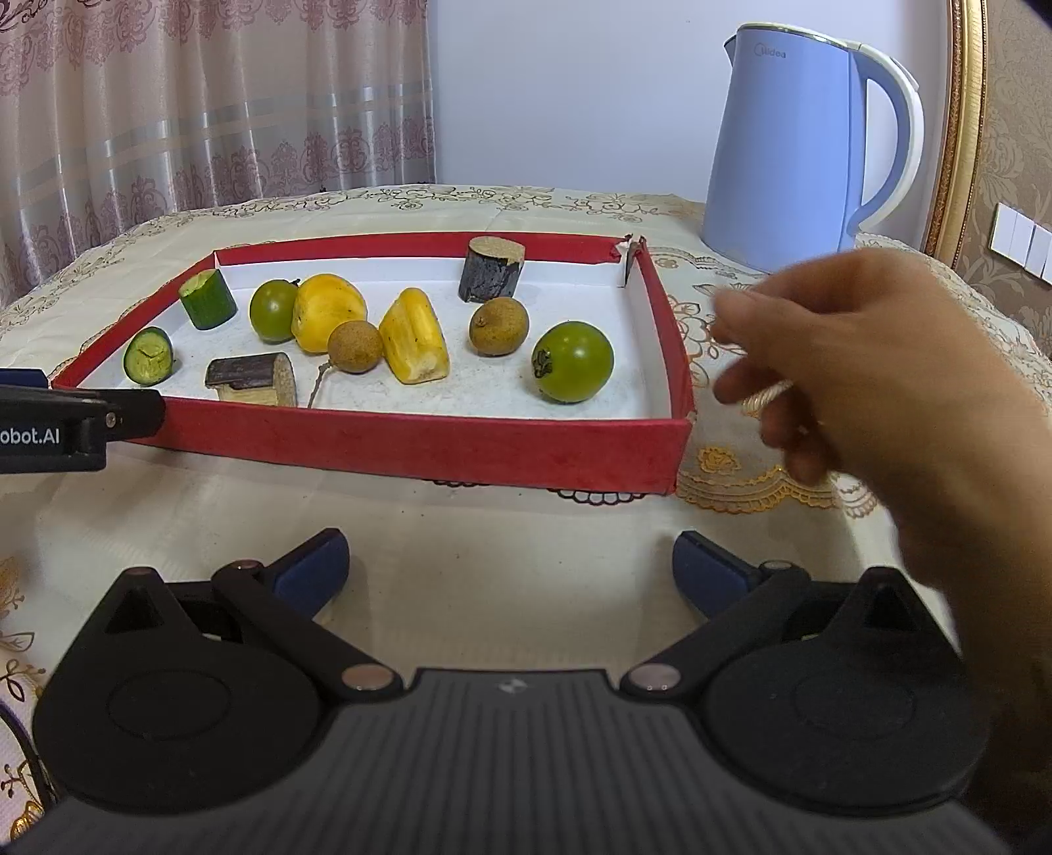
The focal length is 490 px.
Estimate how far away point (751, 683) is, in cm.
5.0
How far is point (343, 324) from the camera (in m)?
0.228
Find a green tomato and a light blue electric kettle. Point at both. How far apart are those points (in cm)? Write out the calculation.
Green tomato: at (571, 354), depth: about 19.6 cm
Light blue electric kettle: at (790, 149), depth: about 31.4 cm
Offset across the image: about 28.7 cm
Depth offset = 31.4 - 19.6 = 11.8 cm
Distance = sqrt(offset across the image^2 + depth offset^2) = sqrt(28.7^2 + 11.8^2) = 31.0 cm
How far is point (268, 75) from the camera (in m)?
0.776
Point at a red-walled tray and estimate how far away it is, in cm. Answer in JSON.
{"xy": [564, 452], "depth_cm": 16.1}
